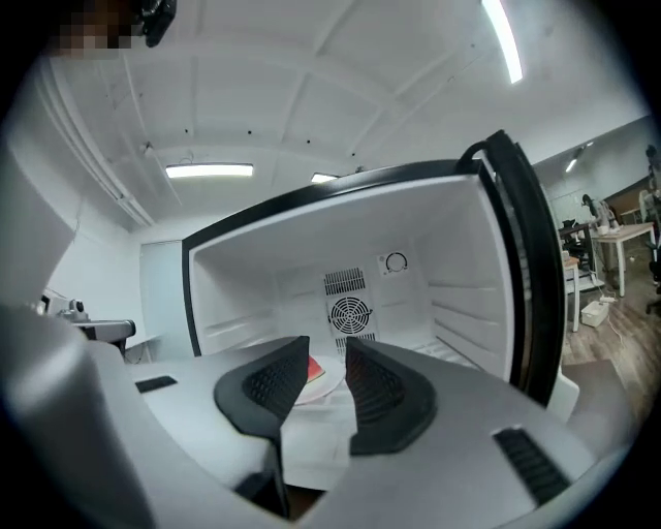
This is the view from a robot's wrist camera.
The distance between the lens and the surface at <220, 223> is 6.6 inches.
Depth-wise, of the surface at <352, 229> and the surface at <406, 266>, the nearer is the surface at <352, 229>.
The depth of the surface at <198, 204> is 96.3 inches.
